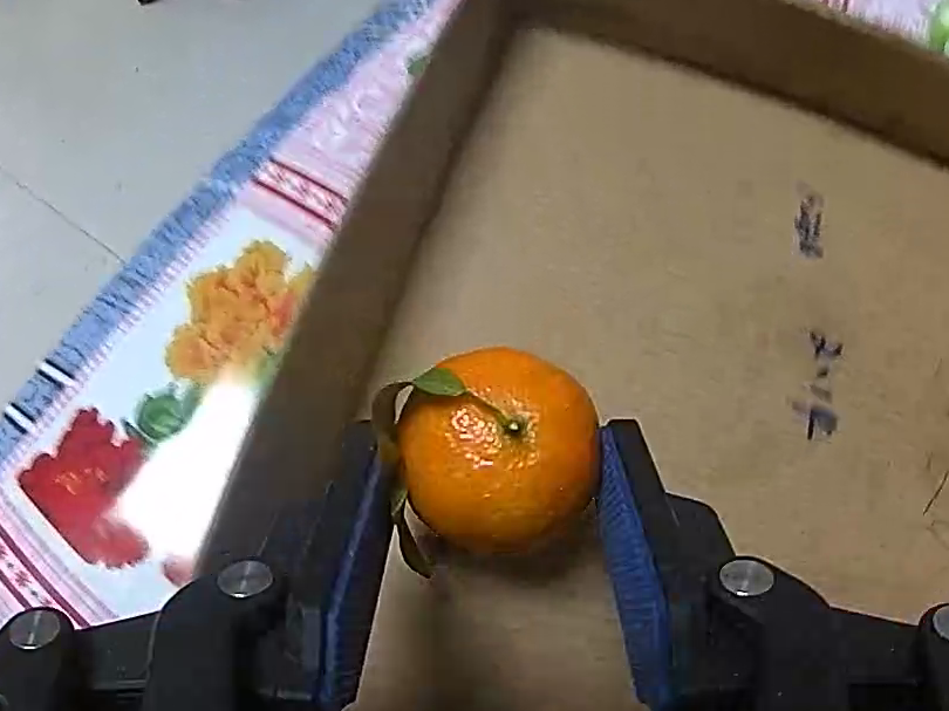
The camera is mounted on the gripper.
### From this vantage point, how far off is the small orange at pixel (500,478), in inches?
4.1in

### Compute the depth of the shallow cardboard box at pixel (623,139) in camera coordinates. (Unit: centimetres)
19.7cm

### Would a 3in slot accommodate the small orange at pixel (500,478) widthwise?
yes

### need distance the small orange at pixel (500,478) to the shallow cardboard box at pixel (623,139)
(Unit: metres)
0.119m

